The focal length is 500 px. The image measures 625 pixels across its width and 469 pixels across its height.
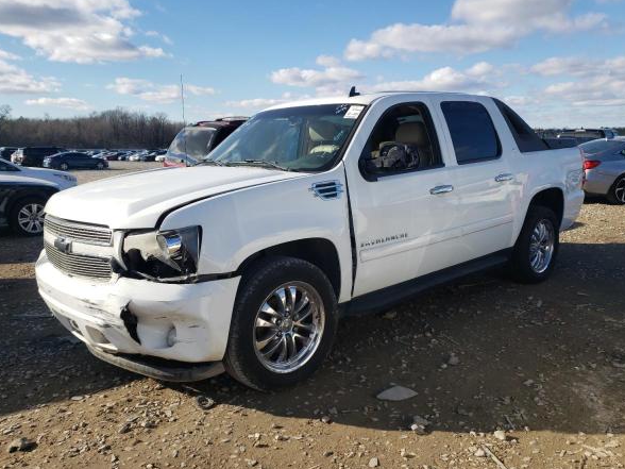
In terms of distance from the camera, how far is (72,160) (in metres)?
42.0

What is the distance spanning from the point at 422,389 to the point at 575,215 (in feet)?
11.9

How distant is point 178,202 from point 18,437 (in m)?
1.60

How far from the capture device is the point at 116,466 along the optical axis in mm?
2595

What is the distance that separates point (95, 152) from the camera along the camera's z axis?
7209 centimetres

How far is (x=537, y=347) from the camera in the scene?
3.95 meters

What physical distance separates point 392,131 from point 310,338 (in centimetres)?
186

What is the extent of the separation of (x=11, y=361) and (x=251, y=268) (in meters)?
2.20

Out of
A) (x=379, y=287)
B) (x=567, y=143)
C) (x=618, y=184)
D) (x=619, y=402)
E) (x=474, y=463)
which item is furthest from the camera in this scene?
(x=618, y=184)

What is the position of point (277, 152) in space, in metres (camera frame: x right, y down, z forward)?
(-0.27, -0.64, 3.97)

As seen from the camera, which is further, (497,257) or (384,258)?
(497,257)

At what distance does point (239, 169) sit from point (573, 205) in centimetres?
405

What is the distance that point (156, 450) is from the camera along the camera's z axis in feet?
8.93

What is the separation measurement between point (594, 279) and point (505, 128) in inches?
85.1

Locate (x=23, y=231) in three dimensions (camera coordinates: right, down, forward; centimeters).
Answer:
(-501, -6, 881)

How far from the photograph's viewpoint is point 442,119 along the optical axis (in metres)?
4.32

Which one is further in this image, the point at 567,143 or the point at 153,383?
the point at 567,143

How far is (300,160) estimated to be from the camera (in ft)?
12.2

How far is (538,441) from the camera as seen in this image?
9.04ft

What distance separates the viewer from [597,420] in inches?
116

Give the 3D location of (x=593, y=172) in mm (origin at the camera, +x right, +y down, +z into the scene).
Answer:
(6345, -1392, 11352)

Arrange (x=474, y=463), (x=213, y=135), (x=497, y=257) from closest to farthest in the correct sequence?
(x=474, y=463) < (x=497, y=257) < (x=213, y=135)
